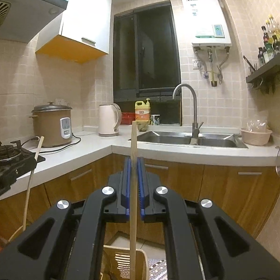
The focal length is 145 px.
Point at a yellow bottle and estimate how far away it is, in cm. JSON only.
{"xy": [142, 113], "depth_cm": 135.8}
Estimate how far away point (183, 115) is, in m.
1.186
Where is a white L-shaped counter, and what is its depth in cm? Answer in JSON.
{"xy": [93, 149], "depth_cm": 71.3}
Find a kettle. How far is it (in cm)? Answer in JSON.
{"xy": [109, 120], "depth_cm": 104.0}
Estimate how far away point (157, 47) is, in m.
1.249
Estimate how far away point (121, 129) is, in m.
1.375
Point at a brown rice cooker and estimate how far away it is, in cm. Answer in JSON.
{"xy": [52, 125], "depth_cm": 71.6}
